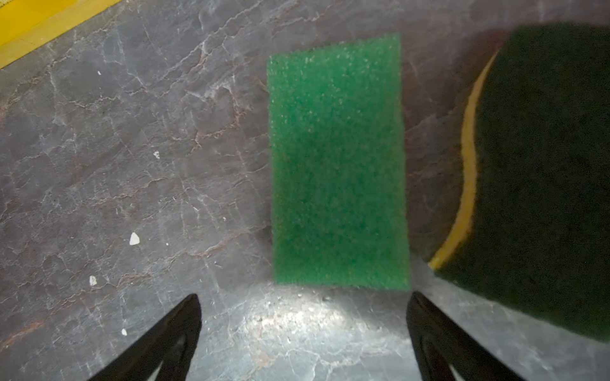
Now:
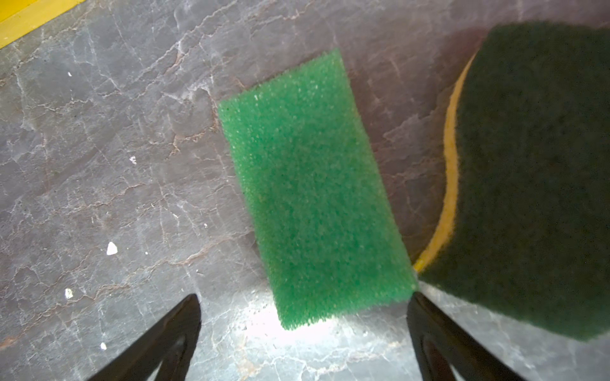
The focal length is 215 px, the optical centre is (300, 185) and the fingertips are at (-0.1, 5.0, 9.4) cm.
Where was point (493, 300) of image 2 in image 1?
[512, 298]
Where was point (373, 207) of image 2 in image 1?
[389, 196]
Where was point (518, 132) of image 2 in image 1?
[539, 131]
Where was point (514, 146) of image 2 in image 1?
[535, 145]
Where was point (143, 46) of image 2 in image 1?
[169, 46]
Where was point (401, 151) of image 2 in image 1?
[418, 150]
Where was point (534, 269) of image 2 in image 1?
[554, 268]
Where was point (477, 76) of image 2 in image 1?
[497, 76]
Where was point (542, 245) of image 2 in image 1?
[561, 244]
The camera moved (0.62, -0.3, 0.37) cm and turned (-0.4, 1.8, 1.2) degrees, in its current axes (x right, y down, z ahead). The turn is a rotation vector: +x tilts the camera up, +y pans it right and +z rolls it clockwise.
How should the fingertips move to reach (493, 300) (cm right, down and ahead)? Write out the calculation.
In image 1: (512, 298)
Lens distortion: small, but non-square pixels can throw off triangulation
Depth by eye ≈ 8.5 cm
Right of the camera ≈ 7.7 cm
Down from the camera ≈ 4.3 cm
From the fingertips = (right, down, depth) - fingertips = (7.7, 4.3, 8.5) - (-0.1, 5.0, 9.4) = (7.8, -0.7, -0.9) cm
Between the fingers? no
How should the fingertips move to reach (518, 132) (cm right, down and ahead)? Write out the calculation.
In image 1: (539, 131)
Lens distortion: small
With the camera's turn undone = (539, 131) rotated by (0.4, -1.8, -1.2) degrees = (524, 126)
Shift in x = 524 - 518 = 6 px, too small to triangulate
Depth by eye ≈ 8.5 cm
Right of the camera = (x - centre x) · depth / focal length = (518 - 300) · 8.5 / 215 = 8.6 cm
Down from the camera = (y - centre y) · depth / focal length = (132 - 185) · 8.5 / 215 = -2.1 cm
From the fingertips = (right, down, depth) - fingertips = (8.6, -2.1, 8.5) - (-0.1, 5.0, 9.4) = (8.7, -7.1, -0.9) cm
Between the fingers? no
